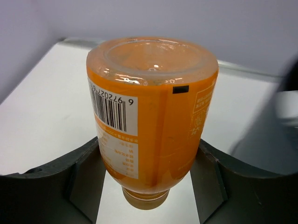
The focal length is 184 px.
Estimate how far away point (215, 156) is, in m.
0.09
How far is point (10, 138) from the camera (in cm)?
54.5
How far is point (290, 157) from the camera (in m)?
0.17
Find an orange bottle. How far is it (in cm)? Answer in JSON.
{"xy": [149, 116], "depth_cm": 7.1}
